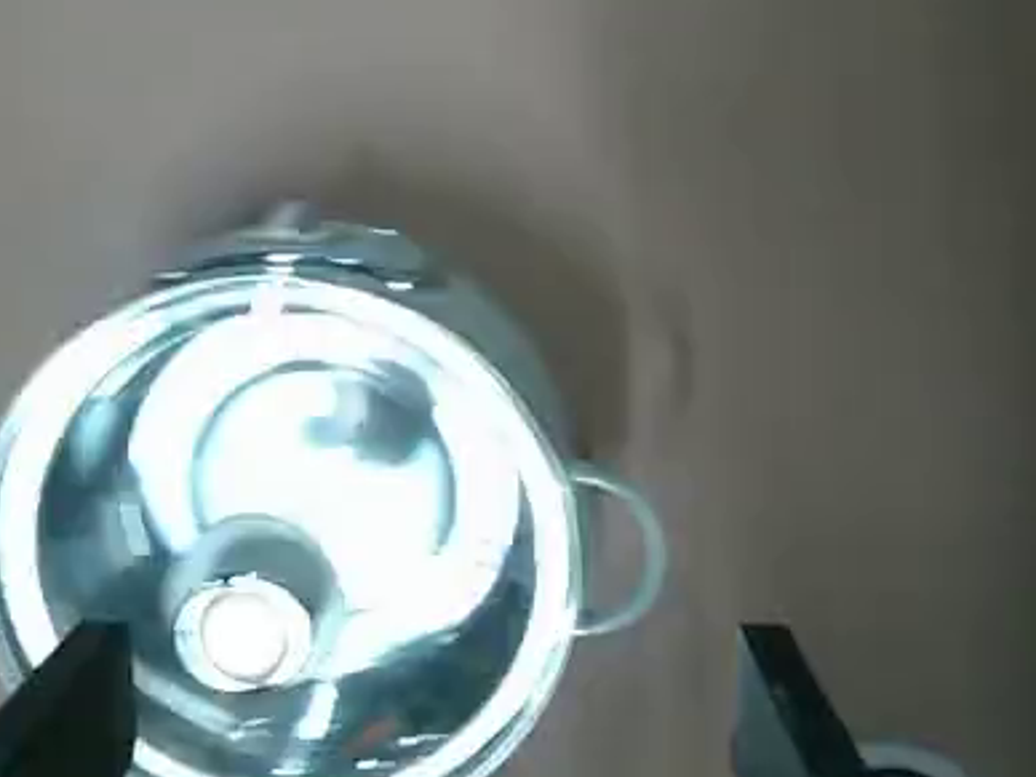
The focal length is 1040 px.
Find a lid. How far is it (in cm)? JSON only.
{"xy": [263, 468], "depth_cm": 49.3}
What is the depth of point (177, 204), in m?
0.53
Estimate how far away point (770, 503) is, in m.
0.55
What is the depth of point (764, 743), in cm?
12.4
